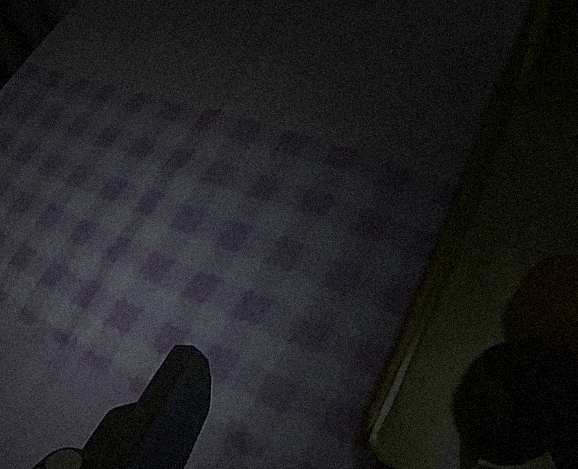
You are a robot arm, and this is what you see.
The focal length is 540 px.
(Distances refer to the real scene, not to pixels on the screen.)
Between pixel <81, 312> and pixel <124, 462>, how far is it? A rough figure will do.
0.17 m

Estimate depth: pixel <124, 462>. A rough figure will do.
0.08 m

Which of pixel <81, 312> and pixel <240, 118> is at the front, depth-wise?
Pixel <81, 312>

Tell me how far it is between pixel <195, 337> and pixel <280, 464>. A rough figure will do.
0.06 m

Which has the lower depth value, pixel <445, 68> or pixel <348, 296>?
Pixel <348, 296>

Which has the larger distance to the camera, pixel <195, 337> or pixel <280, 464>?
Pixel <195, 337>

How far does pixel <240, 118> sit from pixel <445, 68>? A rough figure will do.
0.11 m

